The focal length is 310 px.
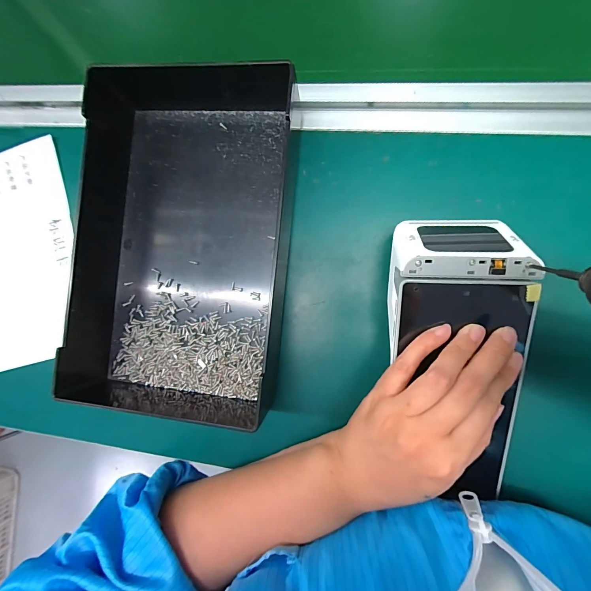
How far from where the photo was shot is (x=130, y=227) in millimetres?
283

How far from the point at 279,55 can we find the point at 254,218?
1790 millimetres

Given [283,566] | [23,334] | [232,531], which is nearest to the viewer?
[283,566]

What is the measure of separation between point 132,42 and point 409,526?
1.561 meters

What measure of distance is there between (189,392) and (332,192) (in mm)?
210

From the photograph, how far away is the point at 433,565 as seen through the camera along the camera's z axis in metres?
0.166

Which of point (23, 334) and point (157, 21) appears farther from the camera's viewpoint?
point (157, 21)

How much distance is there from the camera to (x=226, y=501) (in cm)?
22.1

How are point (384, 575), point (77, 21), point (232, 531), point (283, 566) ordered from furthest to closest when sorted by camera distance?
point (77, 21)
point (232, 531)
point (283, 566)
point (384, 575)

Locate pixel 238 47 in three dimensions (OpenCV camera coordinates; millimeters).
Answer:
(-278, -1198, 1494)

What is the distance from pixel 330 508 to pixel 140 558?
0.426 feet

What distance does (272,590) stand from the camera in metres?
0.175

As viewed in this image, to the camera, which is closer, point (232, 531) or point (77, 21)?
point (232, 531)

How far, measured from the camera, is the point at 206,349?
26.5 centimetres

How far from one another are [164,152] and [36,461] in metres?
1.418

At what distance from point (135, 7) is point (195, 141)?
131.1 cm

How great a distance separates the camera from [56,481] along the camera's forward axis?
120.6cm

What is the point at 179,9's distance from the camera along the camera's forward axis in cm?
122.5

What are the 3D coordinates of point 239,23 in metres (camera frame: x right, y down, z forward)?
(-0.256, -1.259, 1.426)

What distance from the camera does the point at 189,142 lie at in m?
0.276

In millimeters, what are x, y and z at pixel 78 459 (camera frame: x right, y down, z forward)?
(-898, 679, 1278)

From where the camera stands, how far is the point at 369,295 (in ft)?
0.856
